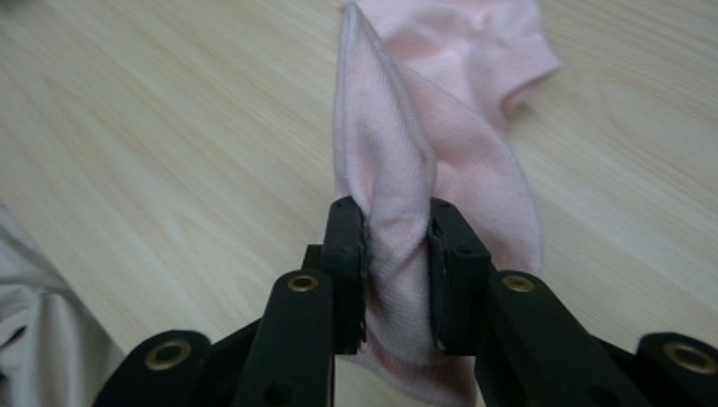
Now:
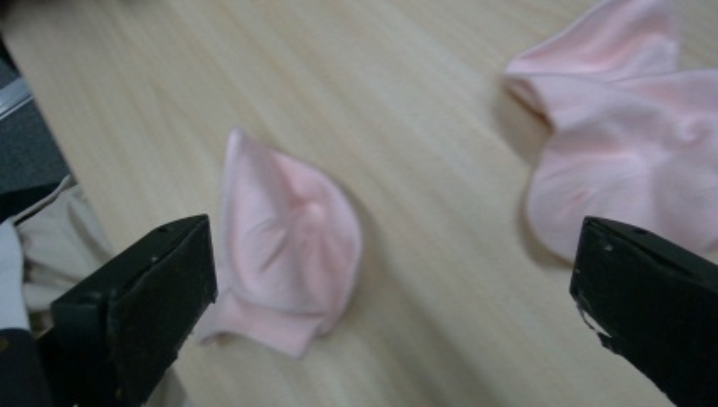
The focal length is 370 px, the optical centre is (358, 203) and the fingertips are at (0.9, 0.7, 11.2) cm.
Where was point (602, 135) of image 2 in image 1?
[419, 38]
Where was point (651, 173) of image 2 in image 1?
[463, 63]
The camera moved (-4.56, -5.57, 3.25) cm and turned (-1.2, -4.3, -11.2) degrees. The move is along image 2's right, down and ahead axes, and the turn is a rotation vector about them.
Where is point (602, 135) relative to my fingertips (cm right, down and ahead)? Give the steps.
Same point in image 1: (419, 38)
Lens distortion: small
Corrected for the turn = (419, 38) rotated by (1.2, 4.3, 11.2) degrees = (481, 44)
Shift in x = 481 - 602 = -121 px
Pixels from centre = 481 - 358 = 123 px
Depth = (focal length * move right - pixels from centre * move ahead) / shift = (370 * (-4.56) - 123 * 3.25) / (-121) = (-1687.2 - 399.75) / (-121) = -2086.95 / (-121) = 17.2 cm
Right of the camera ~ 11.5 cm
Down from the camera ~ -3.2 cm
From the fingertips = (right, down, depth) - fingertips = (11.5, -3.2, 17.2) - (0.9, 0.7, 11.2) = (10.6, -3.9, 6.0) cm
Would closing now pinch that exact spot? no
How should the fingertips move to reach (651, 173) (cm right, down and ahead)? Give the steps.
Same point in image 1: (463, 63)
Lens distortion: small
Corrected for the turn = (463, 63) rotated by (1.2, 4.3, 11.2) degrees = (522, 77)
Shift in x = 522 - 651 = -129 px
Pixels from centre = 522 - 358 = 164 px
Depth = (focal length * move right - pixels from centre * move ahead) / shift = (370 * (-4.56) - 164 * 3.25) / (-129) = (-1687.2 - 533) / (-129) = -2220.2 / (-129) = 17.2 cm
Right of the camera ~ 13.8 cm
Down from the camera ~ -1.4 cm
From the fingertips = (right, down, depth) - fingertips = (13.8, -1.4, 17.2) - (0.9, 0.7, 11.2) = (12.9, -2.1, 6.0) cm
Would closing now pinch that exact spot? no
